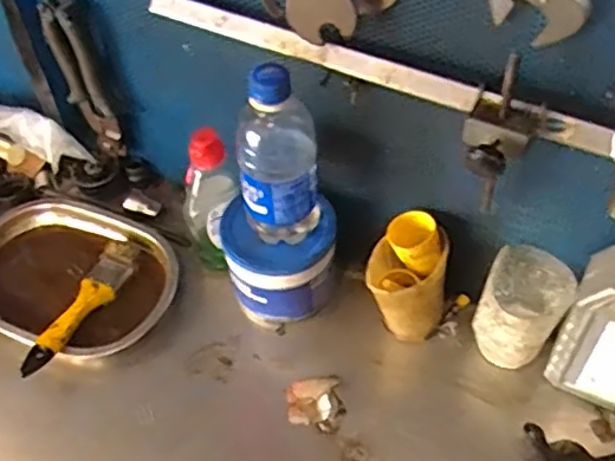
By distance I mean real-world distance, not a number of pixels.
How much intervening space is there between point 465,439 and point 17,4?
1.883ft

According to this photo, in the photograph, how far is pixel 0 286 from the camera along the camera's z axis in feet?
2.38

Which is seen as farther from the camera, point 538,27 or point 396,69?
point 396,69

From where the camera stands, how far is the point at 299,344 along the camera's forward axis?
67.8 cm

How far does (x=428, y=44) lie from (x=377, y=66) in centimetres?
3.8

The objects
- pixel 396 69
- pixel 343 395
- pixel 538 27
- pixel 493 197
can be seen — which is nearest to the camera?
pixel 538 27

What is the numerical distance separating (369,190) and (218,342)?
0.20 m

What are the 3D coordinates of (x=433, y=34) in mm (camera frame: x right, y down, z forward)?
(87, -135, 503)

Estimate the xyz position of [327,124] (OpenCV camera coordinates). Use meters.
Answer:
(0.016, -0.088, 0.608)

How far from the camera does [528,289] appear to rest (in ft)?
2.04

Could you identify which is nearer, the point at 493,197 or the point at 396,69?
the point at 396,69

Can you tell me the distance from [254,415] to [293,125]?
254 millimetres

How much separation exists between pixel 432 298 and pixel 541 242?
0.324ft

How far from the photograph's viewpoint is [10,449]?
625 mm

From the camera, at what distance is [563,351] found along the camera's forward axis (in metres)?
0.58

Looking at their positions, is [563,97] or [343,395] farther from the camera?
[343,395]

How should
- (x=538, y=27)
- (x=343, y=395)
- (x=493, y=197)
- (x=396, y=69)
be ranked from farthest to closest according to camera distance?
(x=343, y=395) → (x=493, y=197) → (x=396, y=69) → (x=538, y=27)

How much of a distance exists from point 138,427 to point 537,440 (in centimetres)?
33.5

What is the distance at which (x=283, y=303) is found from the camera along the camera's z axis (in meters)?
0.68

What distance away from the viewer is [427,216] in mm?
617

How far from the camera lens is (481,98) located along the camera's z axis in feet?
1.60

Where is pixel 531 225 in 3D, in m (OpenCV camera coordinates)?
(0.180, -0.004, 0.589)

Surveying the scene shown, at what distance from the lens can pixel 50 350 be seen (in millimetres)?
651
